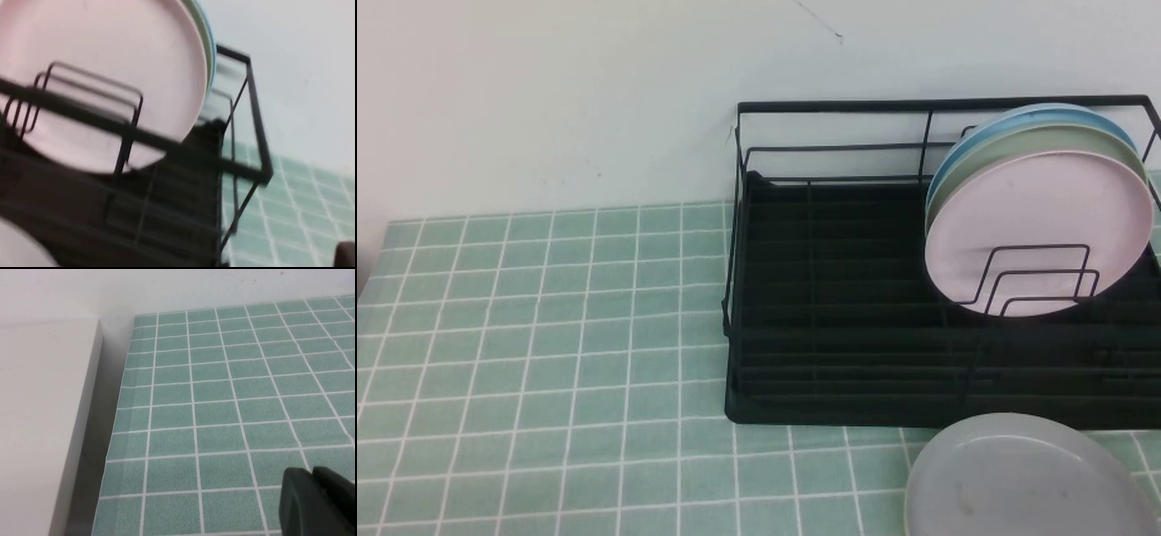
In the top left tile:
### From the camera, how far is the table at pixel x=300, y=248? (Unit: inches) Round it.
Roughly 18 in.

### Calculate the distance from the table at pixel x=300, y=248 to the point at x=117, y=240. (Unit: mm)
Roughly 211 mm.

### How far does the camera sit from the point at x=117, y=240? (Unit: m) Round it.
Roughly 0.34 m.

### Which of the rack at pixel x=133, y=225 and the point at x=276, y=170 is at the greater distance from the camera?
The point at x=276, y=170.

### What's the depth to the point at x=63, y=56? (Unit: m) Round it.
Roughly 0.39 m.

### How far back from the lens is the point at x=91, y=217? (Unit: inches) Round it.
Roughly 15 in.

